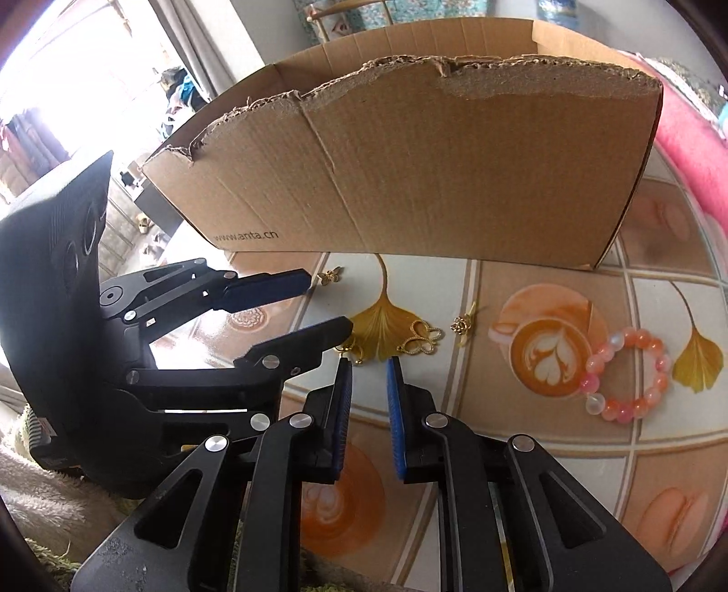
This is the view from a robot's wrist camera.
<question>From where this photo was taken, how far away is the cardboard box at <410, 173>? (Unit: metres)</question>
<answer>~0.116 metres</answer>
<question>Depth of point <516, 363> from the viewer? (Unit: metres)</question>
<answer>~0.123 metres</answer>
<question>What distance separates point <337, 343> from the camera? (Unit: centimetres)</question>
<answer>~14.7 centimetres</answer>
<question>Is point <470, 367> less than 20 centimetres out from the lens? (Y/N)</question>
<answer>Y</answer>
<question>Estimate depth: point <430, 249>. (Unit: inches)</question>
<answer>~6.4 inches</answer>
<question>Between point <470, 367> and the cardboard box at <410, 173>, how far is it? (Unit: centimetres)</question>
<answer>~9.6 centimetres</answer>
